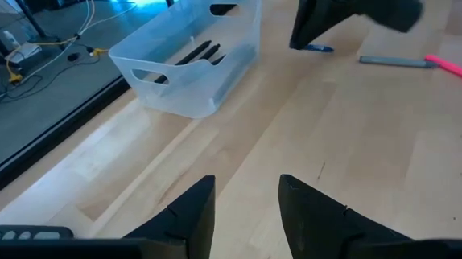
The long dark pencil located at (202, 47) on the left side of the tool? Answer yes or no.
yes
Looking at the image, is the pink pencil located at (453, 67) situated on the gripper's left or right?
From what I can see, right.
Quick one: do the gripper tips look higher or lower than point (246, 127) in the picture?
The gripper tips are lower in the picture.
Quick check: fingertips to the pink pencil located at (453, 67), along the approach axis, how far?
Estimated 22.7 cm.
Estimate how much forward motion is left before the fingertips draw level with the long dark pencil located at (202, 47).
37.4 cm forward.
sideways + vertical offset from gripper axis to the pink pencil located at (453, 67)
Shift 26.6 cm right and 3.8 cm up.
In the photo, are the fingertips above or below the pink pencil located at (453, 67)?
In the photo, the fingertips are below the pink pencil located at (453, 67).
